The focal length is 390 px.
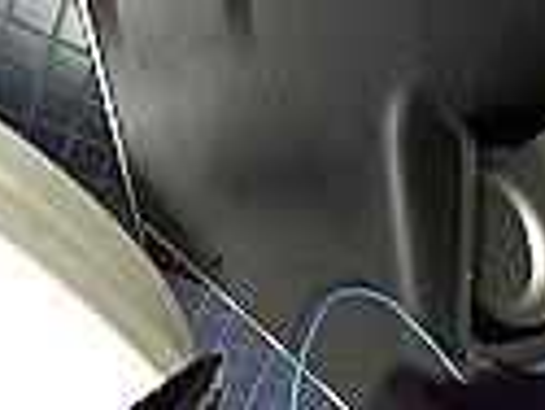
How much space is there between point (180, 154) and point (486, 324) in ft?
0.879

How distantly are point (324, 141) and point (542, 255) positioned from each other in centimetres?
15.6

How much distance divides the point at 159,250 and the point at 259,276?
0.076 metres

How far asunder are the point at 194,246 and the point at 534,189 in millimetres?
223

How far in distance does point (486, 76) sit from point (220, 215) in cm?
25.5

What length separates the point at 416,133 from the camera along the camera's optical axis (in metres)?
0.286

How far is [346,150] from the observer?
291 millimetres

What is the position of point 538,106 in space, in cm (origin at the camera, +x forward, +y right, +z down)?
(35.5, 24.0, -8.9)

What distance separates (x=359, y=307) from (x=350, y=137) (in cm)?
13.9

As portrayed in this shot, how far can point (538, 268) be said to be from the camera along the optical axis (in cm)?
24.1

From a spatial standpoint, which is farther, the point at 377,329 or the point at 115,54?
the point at 377,329

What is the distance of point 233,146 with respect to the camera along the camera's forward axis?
0.273m

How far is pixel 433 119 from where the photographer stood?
10.81 inches

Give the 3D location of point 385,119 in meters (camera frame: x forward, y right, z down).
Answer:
(0.293, 0.084, -0.063)

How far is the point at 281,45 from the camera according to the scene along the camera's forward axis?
0.875ft

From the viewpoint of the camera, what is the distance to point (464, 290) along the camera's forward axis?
29.3 cm

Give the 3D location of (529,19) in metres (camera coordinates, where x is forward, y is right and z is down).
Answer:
(0.333, 0.217, -0.156)

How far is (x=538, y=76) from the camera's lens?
34.8cm

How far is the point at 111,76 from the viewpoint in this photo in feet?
0.800
